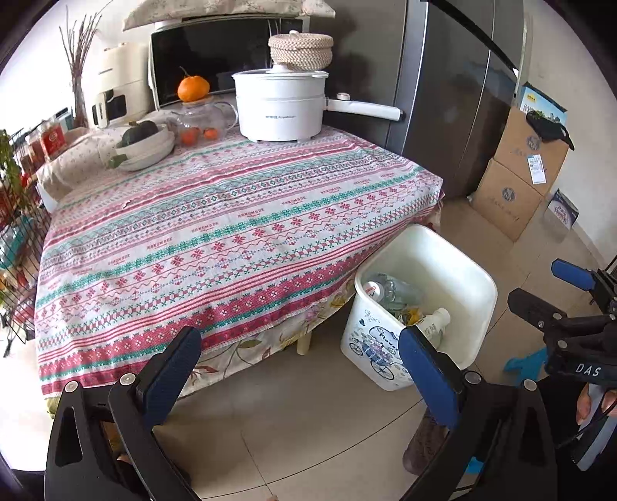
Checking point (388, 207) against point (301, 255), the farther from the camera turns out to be point (388, 207).
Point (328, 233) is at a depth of 31.3 cm.
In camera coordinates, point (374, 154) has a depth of 50.0 cm.
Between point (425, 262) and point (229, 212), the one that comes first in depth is point (229, 212).
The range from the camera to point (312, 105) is 45.7 cm.
